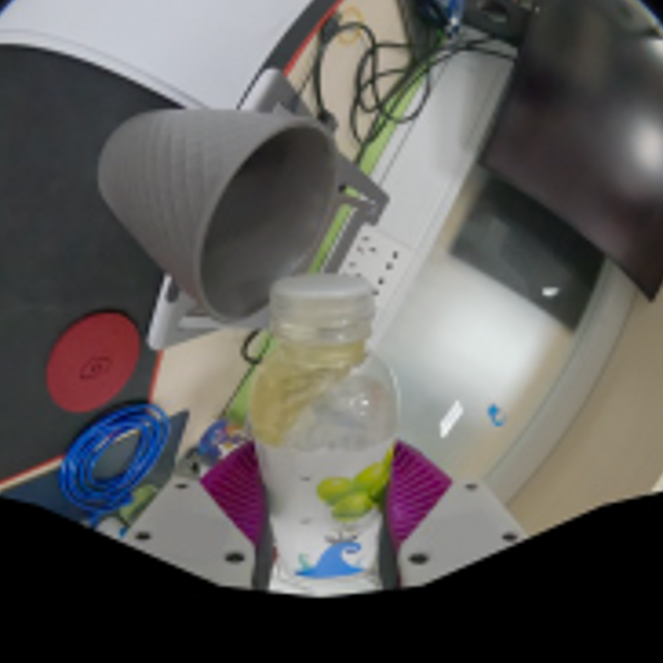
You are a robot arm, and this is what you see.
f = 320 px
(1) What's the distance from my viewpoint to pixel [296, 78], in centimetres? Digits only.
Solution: 19.7
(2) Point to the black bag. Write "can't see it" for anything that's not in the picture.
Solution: can't see it
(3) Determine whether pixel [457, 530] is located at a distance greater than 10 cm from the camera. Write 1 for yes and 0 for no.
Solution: 0
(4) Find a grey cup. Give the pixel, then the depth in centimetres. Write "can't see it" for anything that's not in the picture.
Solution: [216, 187], 7.4 cm
